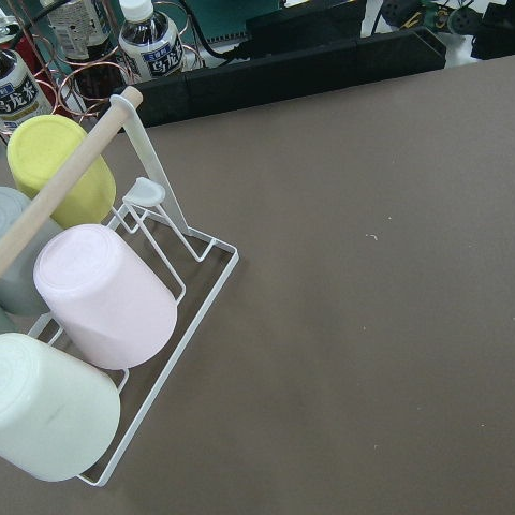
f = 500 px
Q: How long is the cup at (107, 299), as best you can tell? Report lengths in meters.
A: 0.100 m.
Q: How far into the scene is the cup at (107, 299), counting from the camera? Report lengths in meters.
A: 0.295 m.
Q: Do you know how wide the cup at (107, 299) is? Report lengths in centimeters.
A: 6.2 cm.
